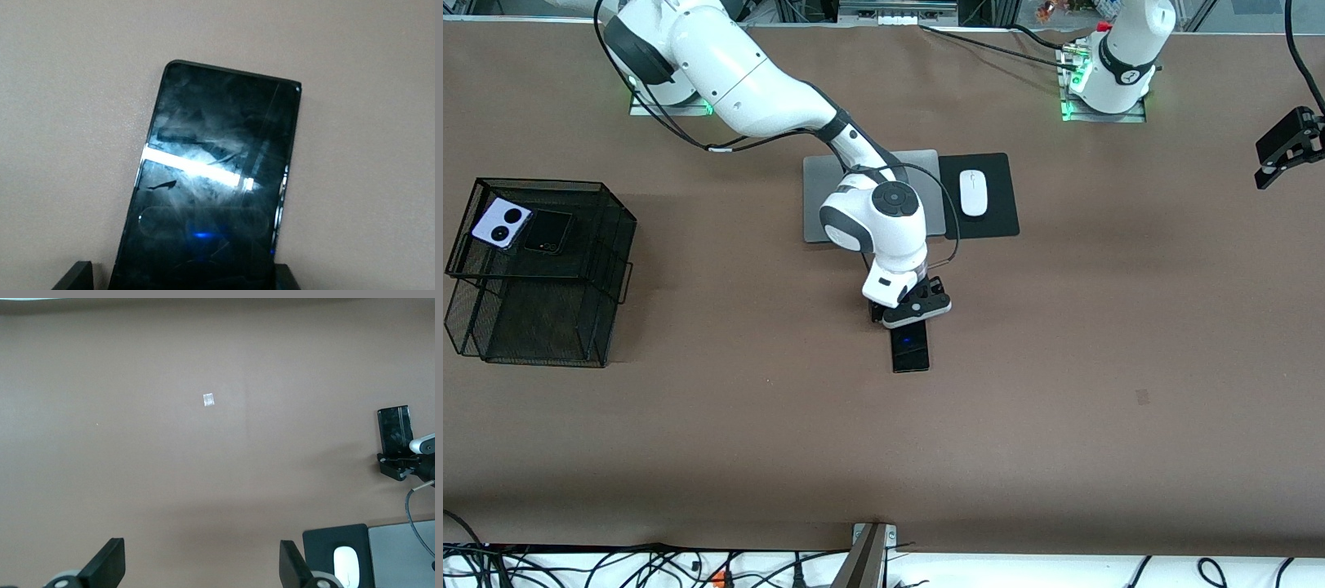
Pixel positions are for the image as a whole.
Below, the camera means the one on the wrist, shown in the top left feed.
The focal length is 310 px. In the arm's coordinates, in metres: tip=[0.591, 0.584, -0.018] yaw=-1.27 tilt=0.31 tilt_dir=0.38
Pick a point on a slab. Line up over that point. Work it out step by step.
Slab: pixel (211, 222)
Where the gripper would land: (184, 271)
Gap right in the image ≈ 0.014 m
Gap up in the image ≈ 0.026 m
Image right, in the arm's axes = (cos(yaw), sin(yaw)) = (cos(-1.27), sin(-1.27)) = (0.296, -0.955)
Image up, in the arm's axes = (-sin(yaw), cos(yaw)) = (0.955, 0.296)
Move = gap right * image right + gap up * image up = 0.014 * (0.296, -0.955) + 0.026 * (0.955, 0.296) = (0.029, -0.006) m
Goal = tip + move = (0.591, 0.584) + (0.029, -0.006) = (0.620, 0.578) m
Distance to move = sqrt(0.029^2 + (-0.006)^2) = 0.030 m
Lined up to begin with (within 0.02 m)? 0.030 >= 0.02, so no
